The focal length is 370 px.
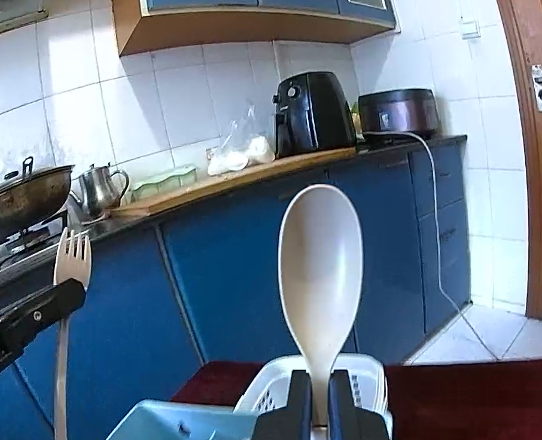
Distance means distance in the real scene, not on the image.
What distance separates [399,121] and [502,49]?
0.527 meters

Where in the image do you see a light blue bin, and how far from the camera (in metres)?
(160,436), 0.244 metres

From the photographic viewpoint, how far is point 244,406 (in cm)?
30.6

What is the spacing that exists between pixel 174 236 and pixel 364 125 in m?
0.975

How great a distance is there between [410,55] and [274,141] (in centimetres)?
81.1

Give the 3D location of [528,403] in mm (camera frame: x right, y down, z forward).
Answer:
(273, 186, 282)

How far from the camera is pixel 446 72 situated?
1327 mm

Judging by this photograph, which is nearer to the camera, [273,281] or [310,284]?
[310,284]

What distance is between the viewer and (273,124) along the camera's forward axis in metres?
1.197

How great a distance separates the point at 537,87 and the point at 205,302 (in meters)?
1.296

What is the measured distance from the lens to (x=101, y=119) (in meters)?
1.096

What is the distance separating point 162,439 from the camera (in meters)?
0.244

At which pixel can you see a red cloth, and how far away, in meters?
[495,424], 0.275 meters

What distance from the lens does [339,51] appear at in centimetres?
164.8

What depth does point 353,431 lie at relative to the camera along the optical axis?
0.250 feet

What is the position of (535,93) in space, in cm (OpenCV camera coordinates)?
(91.5, -51.3, 102.3)

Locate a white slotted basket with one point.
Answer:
[280, 382]

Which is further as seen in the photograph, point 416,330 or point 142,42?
point 416,330

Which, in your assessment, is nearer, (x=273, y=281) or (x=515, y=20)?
(x=273, y=281)

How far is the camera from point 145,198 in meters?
1.000

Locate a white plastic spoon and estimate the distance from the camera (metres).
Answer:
[320, 268], 0.135 metres
